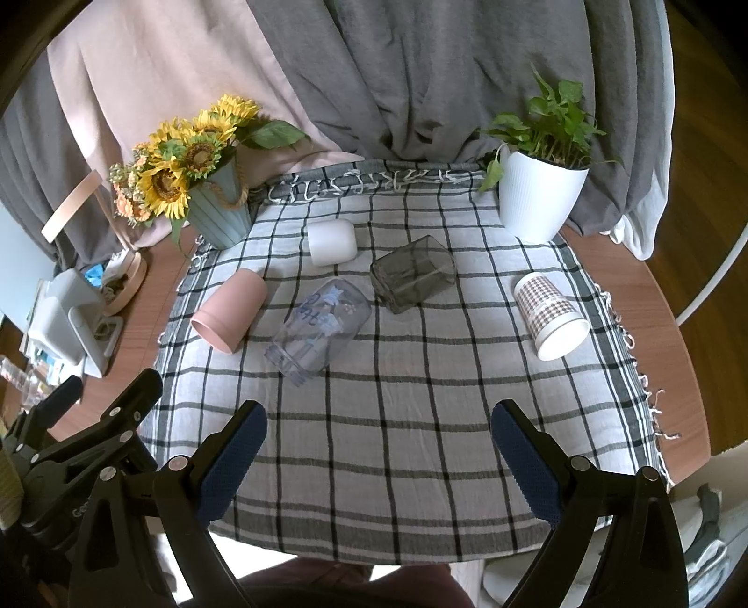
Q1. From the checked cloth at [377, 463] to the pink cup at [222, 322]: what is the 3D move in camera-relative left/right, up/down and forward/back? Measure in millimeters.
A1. left 192, up 145 and forward 49

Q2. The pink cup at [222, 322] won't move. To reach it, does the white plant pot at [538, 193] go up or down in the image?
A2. down

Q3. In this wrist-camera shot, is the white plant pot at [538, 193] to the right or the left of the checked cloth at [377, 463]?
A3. right

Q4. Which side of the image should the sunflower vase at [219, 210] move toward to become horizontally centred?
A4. right

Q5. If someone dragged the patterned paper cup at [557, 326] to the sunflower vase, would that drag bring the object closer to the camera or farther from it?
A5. farther

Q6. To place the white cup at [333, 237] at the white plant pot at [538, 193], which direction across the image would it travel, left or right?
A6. right

